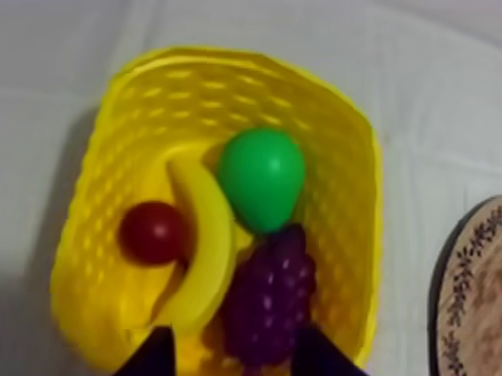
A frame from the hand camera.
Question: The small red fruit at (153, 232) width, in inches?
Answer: 2.0 inches

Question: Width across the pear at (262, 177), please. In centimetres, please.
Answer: 6.9 centimetres

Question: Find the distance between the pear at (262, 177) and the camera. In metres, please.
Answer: 0.327 metres

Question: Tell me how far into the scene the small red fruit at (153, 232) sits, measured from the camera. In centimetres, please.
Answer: 31.5 centimetres

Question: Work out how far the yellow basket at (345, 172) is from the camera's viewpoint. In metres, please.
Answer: 0.313 metres

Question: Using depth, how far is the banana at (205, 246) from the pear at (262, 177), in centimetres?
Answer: 6.6 centimetres

